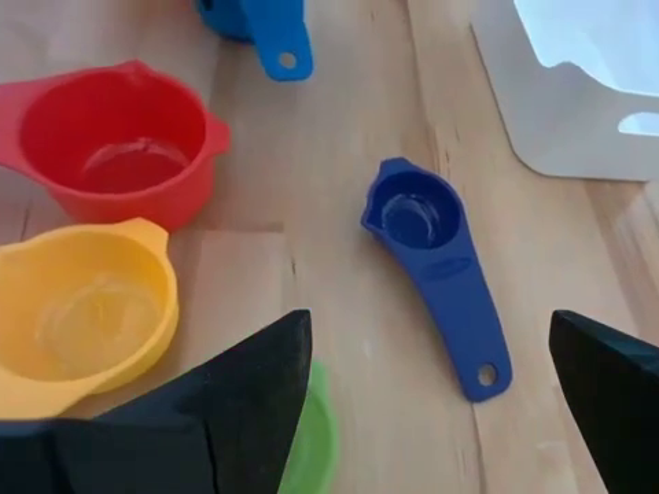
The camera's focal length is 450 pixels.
[request] If I tell the robot to shift its gripper rightward in the camera frame, will that help it reach the red plastic cup?
A) no B) yes
[reply] A)
[request] To move the red plastic cup toward the frame edge it is already nearest, should the wrist yaw right or left?
A) right B) left
[reply] A)
